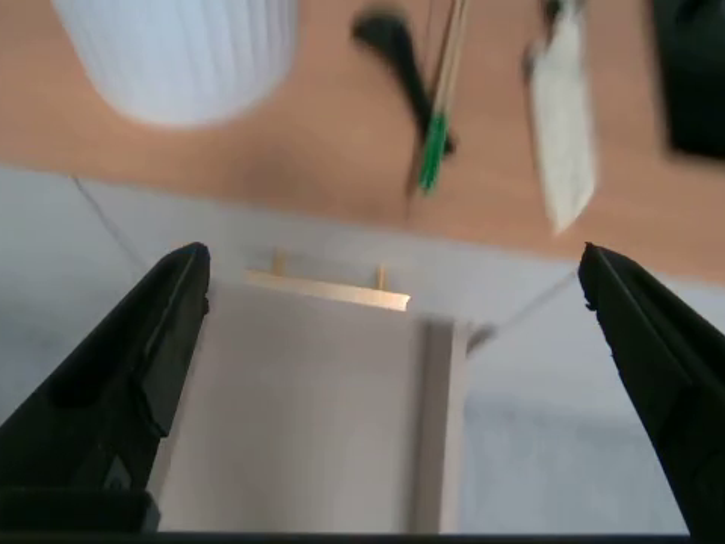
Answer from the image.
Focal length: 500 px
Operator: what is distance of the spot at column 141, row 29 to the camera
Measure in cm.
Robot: 24
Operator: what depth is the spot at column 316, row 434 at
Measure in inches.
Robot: 26
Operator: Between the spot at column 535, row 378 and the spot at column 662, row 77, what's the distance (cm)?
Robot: 37
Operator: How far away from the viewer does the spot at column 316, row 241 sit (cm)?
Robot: 36
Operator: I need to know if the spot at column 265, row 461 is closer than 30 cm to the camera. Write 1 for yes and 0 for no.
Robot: 0
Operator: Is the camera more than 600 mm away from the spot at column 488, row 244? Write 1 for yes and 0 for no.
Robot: 0
